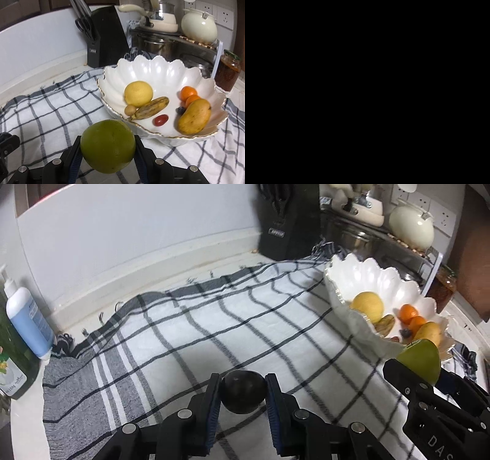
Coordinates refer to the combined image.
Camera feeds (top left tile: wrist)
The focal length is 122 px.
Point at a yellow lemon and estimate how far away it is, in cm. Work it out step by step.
Location: (138, 94)
Opposite edges: (124, 100), (151, 87)
Span in the image = √((151 - 124)² + (100 - 87)²) = 30 px
True span ≈ 6.1 cm
Depth = focal length · true span / span in the image = 122 · 6.1 / 30 = 24.8 cm
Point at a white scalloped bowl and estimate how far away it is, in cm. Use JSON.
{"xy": [155, 67], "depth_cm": 32.4}
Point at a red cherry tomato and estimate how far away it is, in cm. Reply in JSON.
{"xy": [161, 120], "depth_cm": 20.7}
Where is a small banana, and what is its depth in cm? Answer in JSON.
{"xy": [151, 107], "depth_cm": 21.4}
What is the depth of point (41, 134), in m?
0.229
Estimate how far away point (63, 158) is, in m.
0.080
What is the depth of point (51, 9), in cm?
32.8
